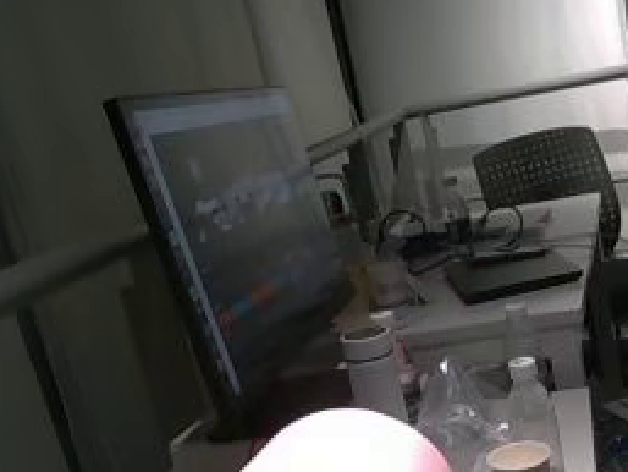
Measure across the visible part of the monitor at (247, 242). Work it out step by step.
Physical span ≈ 36.2 cm
Endpoints: (194, 96), (290, 360)
Span in the image = √((290 − 194)² + (360 − 96)²) = 281 px
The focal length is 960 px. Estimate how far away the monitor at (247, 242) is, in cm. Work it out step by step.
Distance = focal length × physical span / span in the image = 960 × 36.2 / 281 = 123.7 cm
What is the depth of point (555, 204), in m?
2.63
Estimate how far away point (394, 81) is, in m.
3.36
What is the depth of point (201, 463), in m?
1.31
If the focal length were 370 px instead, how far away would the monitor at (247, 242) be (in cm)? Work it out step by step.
Distance = focal length × physical span / span in the image = 370 × 36.2 / 281 = 47.7 cm
